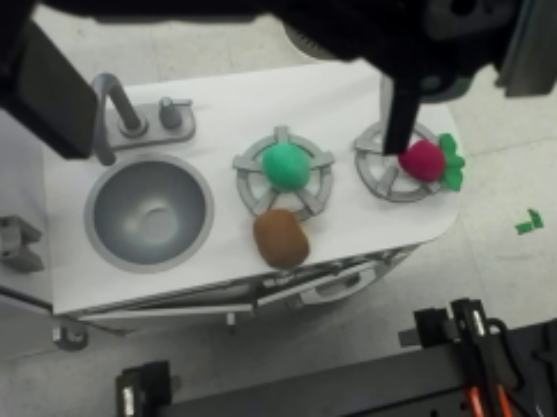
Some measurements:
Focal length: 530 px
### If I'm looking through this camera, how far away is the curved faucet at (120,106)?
654 millimeters

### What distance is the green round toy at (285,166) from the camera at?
654 millimeters

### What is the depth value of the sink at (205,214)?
706 millimeters

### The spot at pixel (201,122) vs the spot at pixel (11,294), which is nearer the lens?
The spot at pixel (11,294)

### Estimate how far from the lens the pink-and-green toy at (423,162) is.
705 millimeters

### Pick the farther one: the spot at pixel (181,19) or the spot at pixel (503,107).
The spot at pixel (503,107)

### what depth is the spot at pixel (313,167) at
709 millimeters

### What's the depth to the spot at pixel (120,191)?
724 millimeters

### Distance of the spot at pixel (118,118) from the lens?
708 millimeters

